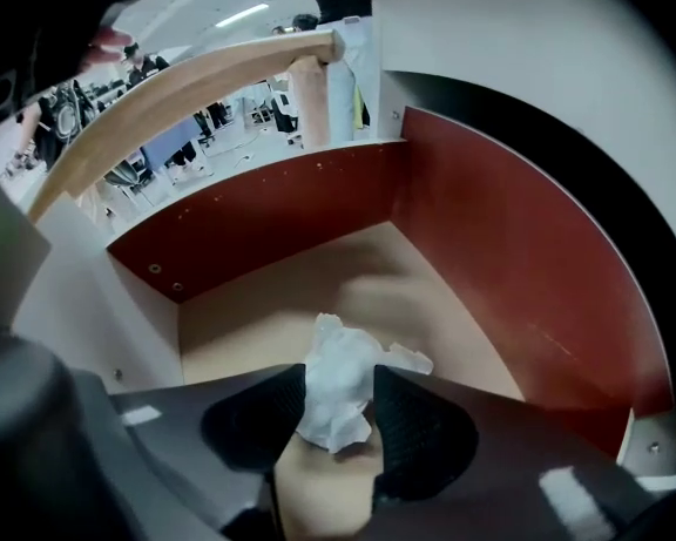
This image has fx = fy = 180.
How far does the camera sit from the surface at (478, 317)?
Seen from the camera, the surface at (478, 317) lies at a depth of 145 millimeters.

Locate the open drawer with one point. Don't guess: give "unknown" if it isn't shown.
(290, 216)

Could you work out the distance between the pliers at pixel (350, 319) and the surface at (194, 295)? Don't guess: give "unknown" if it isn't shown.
unknown

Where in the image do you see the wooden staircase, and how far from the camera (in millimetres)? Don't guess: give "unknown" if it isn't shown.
unknown

